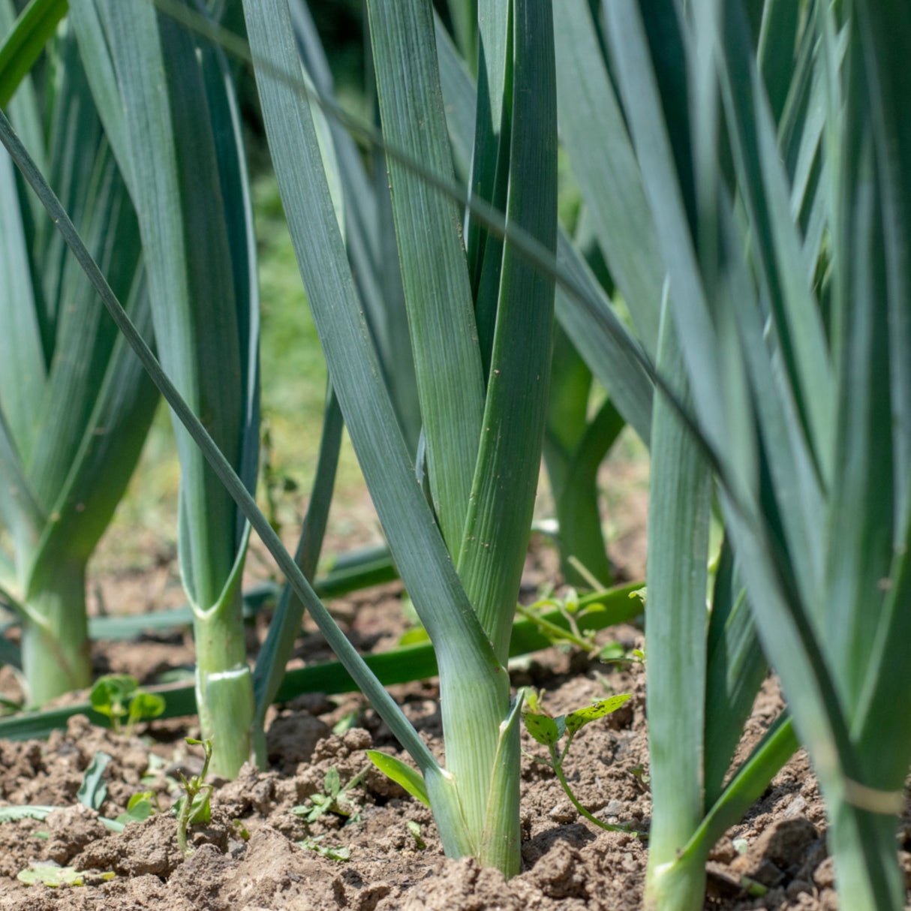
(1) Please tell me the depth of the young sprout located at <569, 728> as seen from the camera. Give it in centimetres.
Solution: 61.4 centimetres
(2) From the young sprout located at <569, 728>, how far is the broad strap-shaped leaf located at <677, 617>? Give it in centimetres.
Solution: 11.9 centimetres
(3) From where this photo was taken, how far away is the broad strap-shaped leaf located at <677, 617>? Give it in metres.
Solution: 0.518 metres
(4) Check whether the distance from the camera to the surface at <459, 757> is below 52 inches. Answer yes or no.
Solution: yes
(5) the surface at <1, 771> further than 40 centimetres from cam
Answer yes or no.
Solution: yes
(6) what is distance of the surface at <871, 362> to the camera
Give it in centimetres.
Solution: 45.1 centimetres
